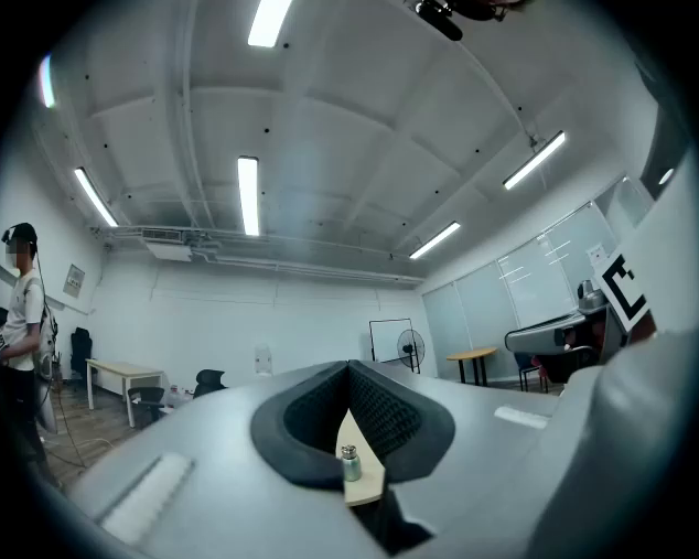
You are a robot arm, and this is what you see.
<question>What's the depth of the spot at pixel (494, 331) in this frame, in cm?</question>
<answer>258.5 centimeters.</answer>
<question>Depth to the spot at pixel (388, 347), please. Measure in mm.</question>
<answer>3347 millimeters.</answer>
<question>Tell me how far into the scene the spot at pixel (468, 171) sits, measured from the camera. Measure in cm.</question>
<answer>224.5 centimeters.</answer>
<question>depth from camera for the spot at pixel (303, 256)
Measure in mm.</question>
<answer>3755 millimeters.</answer>
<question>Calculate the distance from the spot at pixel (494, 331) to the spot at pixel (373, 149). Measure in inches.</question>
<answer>152.8 inches.</answer>
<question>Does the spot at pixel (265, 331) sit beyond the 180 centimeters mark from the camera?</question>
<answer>Yes.</answer>
